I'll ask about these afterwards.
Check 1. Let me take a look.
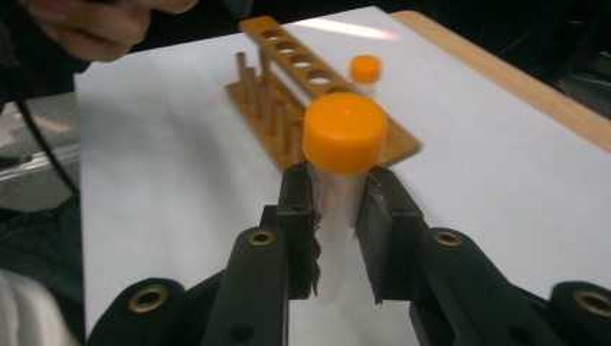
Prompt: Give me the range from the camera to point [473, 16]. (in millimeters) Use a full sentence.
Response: Seen from the camera, point [473, 16] lies at a depth of 1338 mm.

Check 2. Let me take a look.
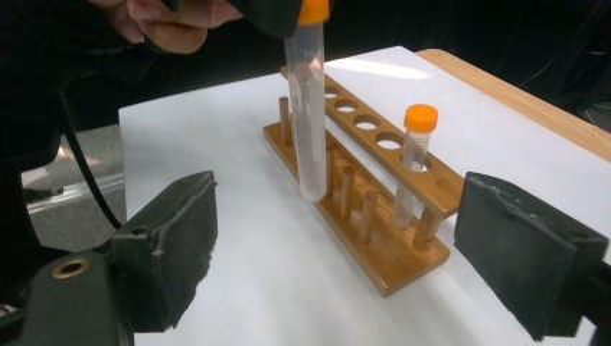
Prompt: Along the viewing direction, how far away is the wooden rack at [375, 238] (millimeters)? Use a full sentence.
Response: Along the camera's viewing axis, the wooden rack at [375, 238] is 267 mm out.

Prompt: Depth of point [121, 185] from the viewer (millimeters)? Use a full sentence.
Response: The estimated depth of point [121, 185] from the camera is 1261 mm.

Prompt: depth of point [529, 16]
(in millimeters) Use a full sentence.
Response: The distance from the camera to point [529, 16] comes out to 1209 mm.

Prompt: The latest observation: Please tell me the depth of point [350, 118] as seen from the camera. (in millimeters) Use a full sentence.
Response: From where the picture was taken, point [350, 118] is about 275 mm away.

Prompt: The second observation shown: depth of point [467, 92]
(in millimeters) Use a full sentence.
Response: The estimated depth of point [467, 92] from the camera is 467 mm.

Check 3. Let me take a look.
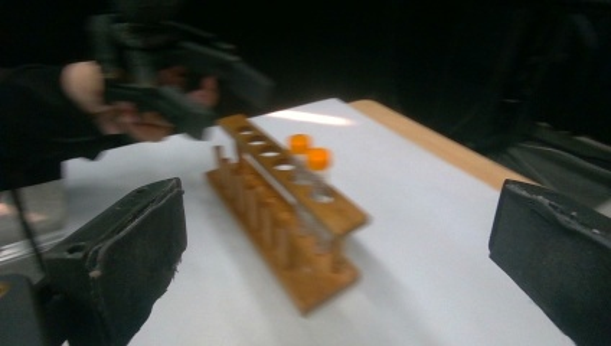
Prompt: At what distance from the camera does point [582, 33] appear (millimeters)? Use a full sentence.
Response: The distance between the lens and point [582, 33] is 1197 mm.

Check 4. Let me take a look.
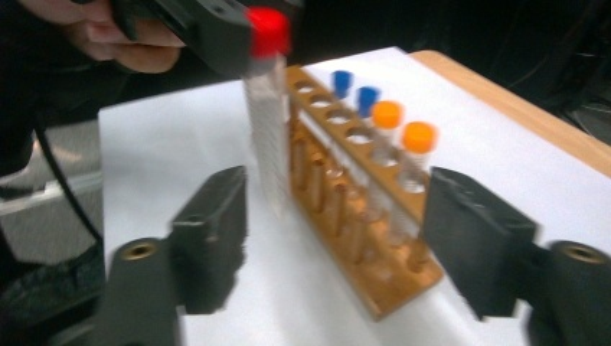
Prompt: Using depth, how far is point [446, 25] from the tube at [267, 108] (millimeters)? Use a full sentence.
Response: The segment joining point [446, 25] and the tube at [267, 108] has a length of 1554 mm.

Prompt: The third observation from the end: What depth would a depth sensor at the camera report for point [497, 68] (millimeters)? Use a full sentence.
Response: The estimated depth of point [497, 68] from the camera is 1379 mm.

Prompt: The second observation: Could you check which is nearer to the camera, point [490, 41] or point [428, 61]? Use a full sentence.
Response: From the camera's viewpoint, the closer of point [490, 41] and point [428, 61] is point [428, 61].

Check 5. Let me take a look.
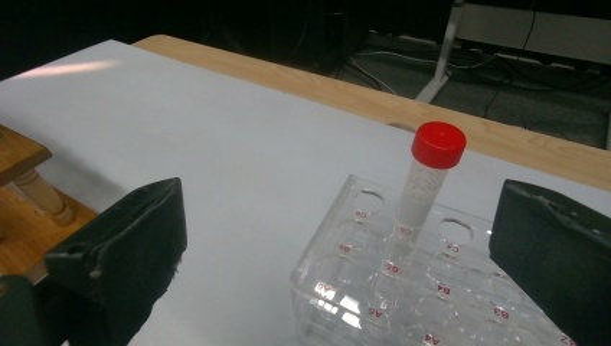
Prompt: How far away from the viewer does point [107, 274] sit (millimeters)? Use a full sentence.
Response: Relative to the camera, point [107, 274] sits at a depth of 54 mm.

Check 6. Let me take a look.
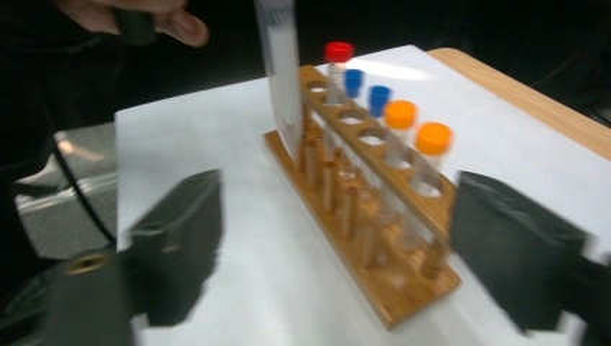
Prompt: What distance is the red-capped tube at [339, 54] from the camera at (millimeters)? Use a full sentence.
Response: The red-capped tube at [339, 54] appears at a camera distance of 254 mm.

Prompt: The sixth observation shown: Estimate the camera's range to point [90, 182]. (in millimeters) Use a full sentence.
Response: The distance between the lens and point [90, 182] is 1267 mm.

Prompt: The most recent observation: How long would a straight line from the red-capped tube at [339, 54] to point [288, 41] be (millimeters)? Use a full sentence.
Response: The red-capped tube at [339, 54] and point [288, 41] sit about 117 mm from each other.

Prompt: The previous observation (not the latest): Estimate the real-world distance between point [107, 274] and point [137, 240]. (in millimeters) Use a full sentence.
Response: The segment joining point [107, 274] and point [137, 240] has a length of 9 mm.

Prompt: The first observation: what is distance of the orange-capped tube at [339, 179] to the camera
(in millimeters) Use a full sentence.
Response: The orange-capped tube at [339, 179] appears at a camera distance of 71 mm.

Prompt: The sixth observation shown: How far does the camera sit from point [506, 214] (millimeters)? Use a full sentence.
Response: The depth of point [506, 214] is 69 mm.

